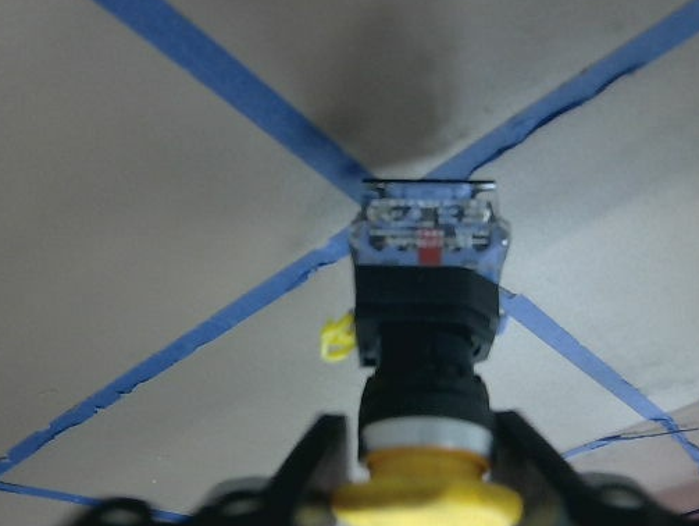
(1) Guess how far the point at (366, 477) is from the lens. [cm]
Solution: 31.0 centimeters
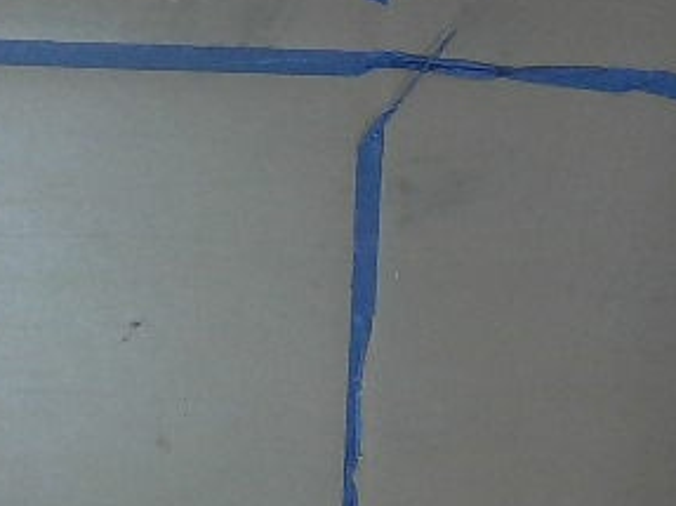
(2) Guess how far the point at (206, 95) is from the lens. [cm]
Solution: 42.3 centimeters
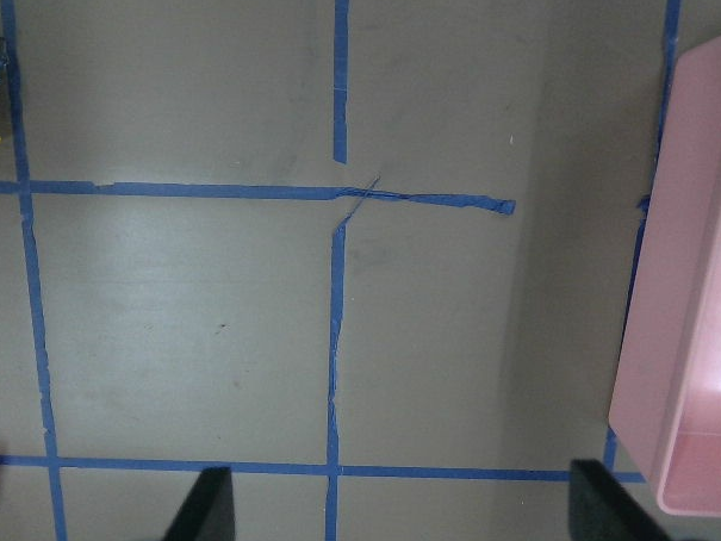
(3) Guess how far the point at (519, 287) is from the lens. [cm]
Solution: 44.1 centimeters
